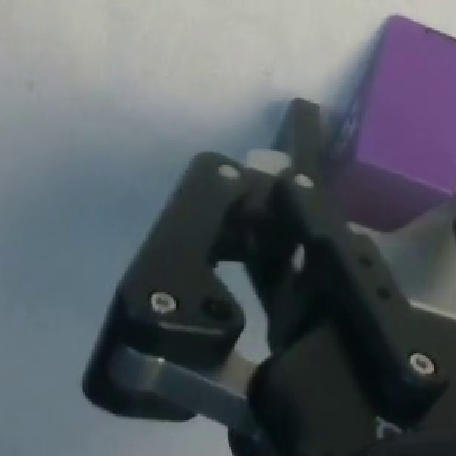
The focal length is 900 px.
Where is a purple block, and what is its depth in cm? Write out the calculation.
Position in the image: (398, 154)
Endpoints: (371, 227), (449, 36)
Apparent size = sqrt((449 - 371)**2 + (227 - 36)**2) = 206 px
Physical size ~ 5.7 cm
Distance from the camera = focal length * physical size / apparent size = 900 * 5.7 / 206 = 24.9 cm
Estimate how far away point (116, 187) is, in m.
0.266
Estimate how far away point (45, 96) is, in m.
0.251
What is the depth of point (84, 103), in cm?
25.2
